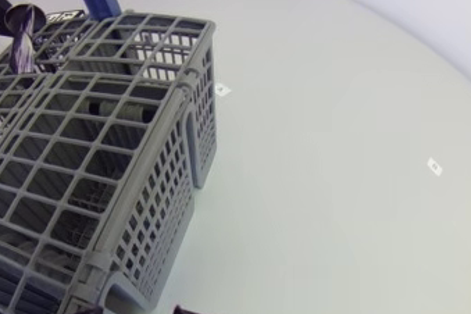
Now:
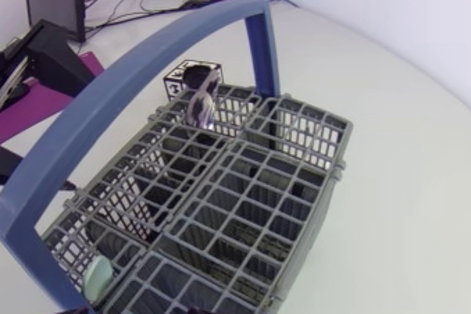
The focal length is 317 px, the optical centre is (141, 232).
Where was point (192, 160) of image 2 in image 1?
[5, 111]
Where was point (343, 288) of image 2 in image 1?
[248, 228]
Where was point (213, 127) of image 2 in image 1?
[39, 68]
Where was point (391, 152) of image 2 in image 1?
[292, 66]
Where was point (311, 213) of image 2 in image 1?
[147, 136]
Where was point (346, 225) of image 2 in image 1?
[243, 153]
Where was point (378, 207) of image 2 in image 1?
[282, 126]
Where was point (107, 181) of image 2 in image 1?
out of view
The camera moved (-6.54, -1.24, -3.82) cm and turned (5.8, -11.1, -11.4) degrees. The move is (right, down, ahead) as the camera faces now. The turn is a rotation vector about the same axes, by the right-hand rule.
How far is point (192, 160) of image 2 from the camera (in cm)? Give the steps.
Match in image 1: (5, 111)
Lens distortion: too large to triangulate
Depth by eye ≈ 20.7 cm
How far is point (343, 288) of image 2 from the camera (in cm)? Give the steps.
Match in image 1: (248, 228)
Lens distortion: too large to triangulate
Depth by eye ≈ 23.8 cm
